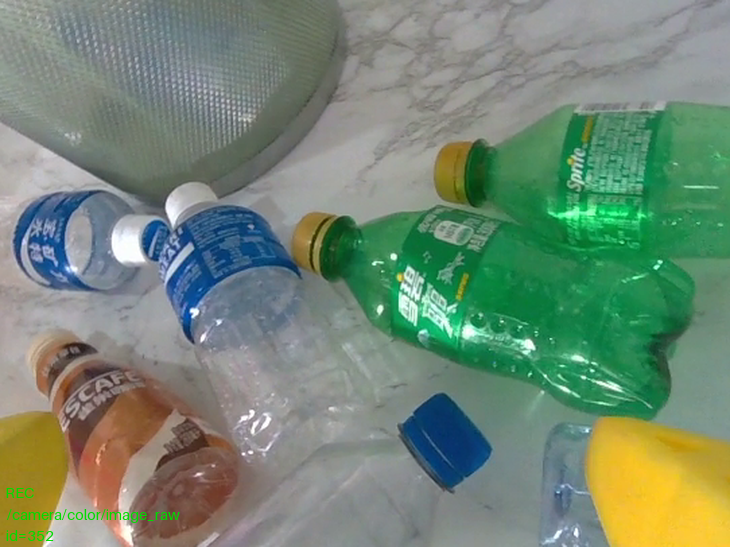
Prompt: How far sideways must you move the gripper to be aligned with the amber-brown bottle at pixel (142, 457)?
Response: Left 7.5 cm.

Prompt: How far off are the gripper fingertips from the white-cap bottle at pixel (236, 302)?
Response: Approximately 14.5 cm.

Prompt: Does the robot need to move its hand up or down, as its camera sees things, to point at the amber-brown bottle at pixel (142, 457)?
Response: Down.

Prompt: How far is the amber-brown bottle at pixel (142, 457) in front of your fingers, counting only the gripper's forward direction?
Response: Approximately 8.7 cm.

